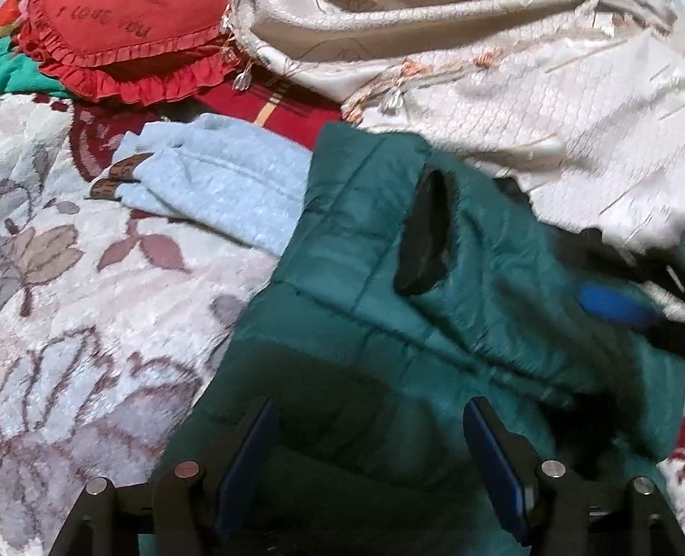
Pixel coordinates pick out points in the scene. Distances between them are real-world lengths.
Please compute the straight-line distance between the spot at (656, 336) and the spot at (318, 377). 208 mm
Please compute the straight-line distance between the spot at (174, 76) and the spot at (88, 300). 308 mm
Please compute the straight-line distance between the spot at (169, 445) and the spot at (247, 239). 161 mm
what is distance of the spot at (169, 445) to the camera 109 mm
Tell me which of the spot at (656, 336) and the spot at (185, 158) sits nearer to the lens. the spot at (656, 336)
Camera-wise, the spot at (247, 239) or the spot at (88, 300), which is closer? the spot at (88, 300)
Quick one: depth of the spot at (318, 377)? 153 mm
Determine whether the spot at (174, 76) is positioned at a distance of less than 700 mm from the camera. Write 1 for yes and 0 for no. 1
